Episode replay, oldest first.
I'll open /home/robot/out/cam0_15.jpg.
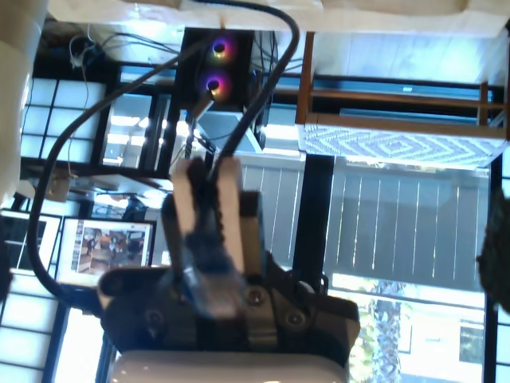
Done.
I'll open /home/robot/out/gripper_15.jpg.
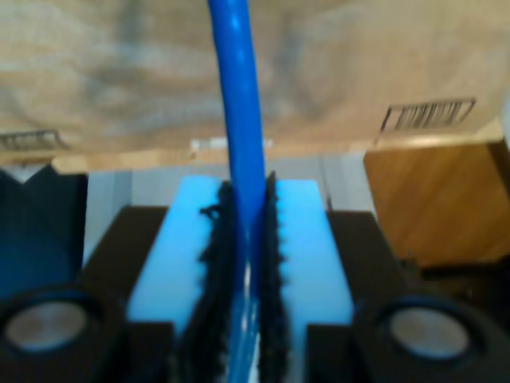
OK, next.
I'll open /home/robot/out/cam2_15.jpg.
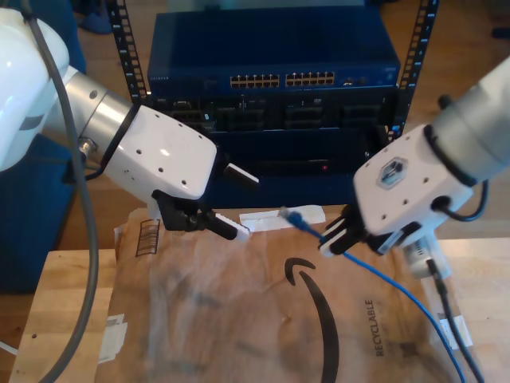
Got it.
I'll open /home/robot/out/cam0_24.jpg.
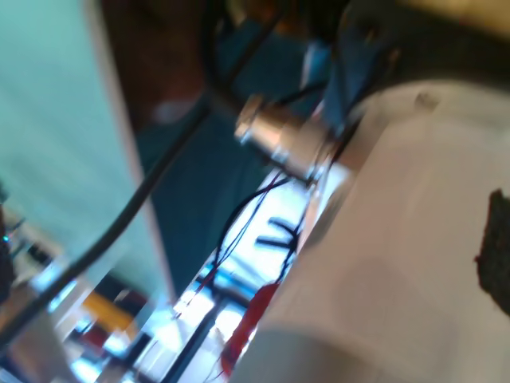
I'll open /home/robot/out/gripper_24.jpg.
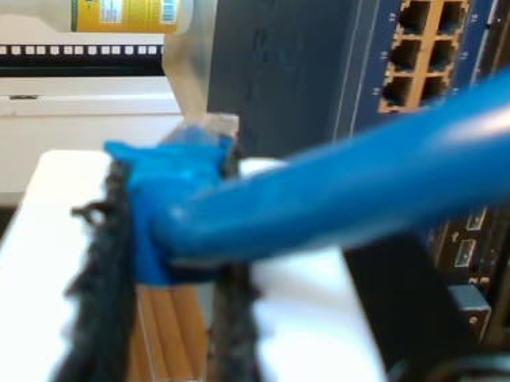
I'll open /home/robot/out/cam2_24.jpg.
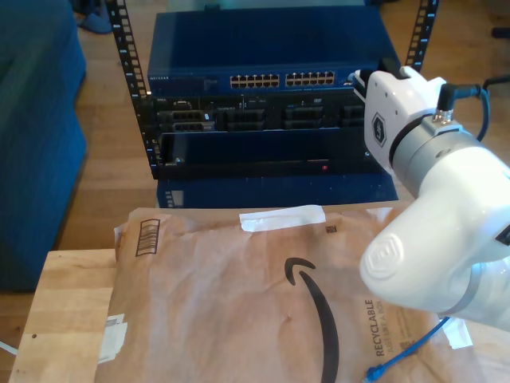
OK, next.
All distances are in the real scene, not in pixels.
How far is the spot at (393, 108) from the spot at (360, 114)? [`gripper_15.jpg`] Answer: The segment joining the spot at (393, 108) and the spot at (360, 114) has a length of 2.8 cm.
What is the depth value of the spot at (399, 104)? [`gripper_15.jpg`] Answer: The range from the camera to the spot at (399, 104) is 41.2 cm.
